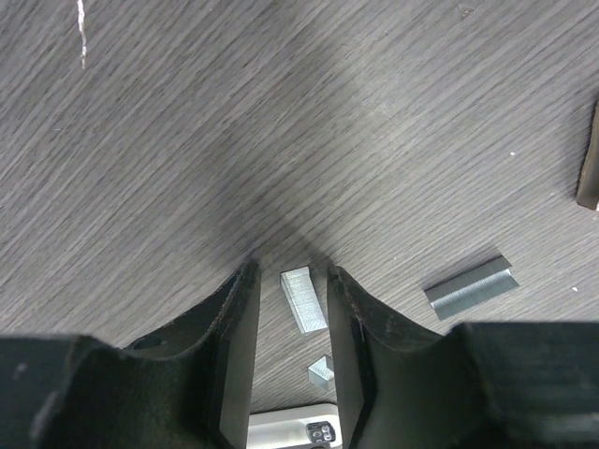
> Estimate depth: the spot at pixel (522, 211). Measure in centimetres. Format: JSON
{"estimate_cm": 14.2}
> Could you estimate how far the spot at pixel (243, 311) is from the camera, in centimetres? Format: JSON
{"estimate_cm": 9.7}
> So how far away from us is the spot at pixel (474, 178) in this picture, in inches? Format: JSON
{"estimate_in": 5.3}
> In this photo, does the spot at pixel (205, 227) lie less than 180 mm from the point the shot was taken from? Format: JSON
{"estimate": true}
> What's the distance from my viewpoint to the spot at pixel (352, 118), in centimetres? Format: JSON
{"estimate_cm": 12.3}
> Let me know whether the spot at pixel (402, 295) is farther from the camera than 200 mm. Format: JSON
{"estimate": false}
